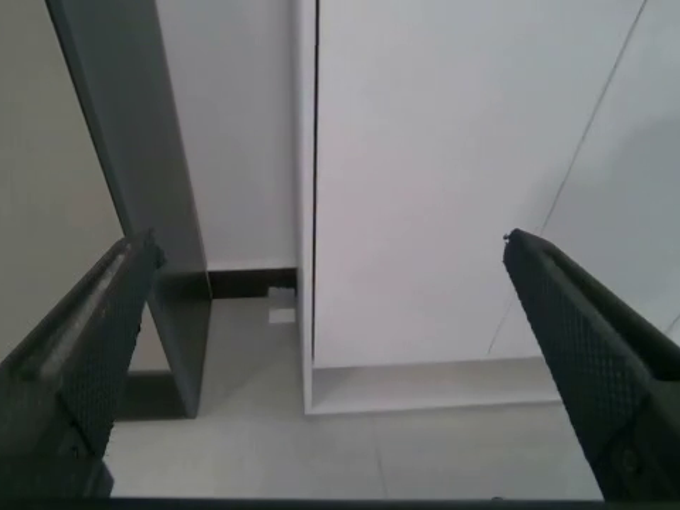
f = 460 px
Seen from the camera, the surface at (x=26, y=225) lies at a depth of 414 millimeters.
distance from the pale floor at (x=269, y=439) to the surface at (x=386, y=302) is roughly 244 millimeters
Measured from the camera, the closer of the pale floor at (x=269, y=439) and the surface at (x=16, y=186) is the surface at (x=16, y=186).
